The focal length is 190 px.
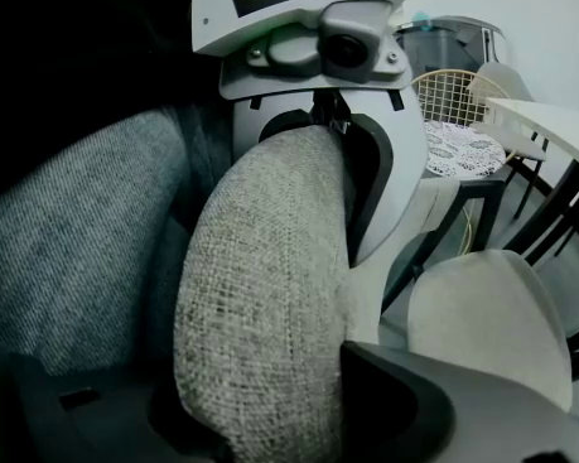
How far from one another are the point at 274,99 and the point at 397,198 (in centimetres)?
9.5

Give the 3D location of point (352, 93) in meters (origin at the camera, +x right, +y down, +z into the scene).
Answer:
(0.034, -0.077, 0.093)

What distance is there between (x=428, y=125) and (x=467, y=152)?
227mm

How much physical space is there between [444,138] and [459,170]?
241 mm

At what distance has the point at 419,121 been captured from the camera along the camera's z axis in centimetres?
8.8

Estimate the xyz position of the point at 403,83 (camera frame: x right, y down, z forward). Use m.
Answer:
(0.061, -0.082, 0.083)

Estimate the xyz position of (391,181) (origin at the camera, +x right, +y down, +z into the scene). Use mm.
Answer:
(58, -30, 102)

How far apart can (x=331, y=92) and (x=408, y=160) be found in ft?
0.193

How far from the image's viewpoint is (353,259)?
12.6cm

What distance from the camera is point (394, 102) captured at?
0.089m

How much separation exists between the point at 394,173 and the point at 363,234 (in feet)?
0.134

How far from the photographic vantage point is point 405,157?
95mm

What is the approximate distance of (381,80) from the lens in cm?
8.5

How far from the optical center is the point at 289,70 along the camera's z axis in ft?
0.305

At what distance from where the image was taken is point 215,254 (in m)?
0.060

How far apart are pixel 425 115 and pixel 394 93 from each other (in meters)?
0.978

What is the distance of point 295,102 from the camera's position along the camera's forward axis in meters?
0.103

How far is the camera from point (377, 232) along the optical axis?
0.114m
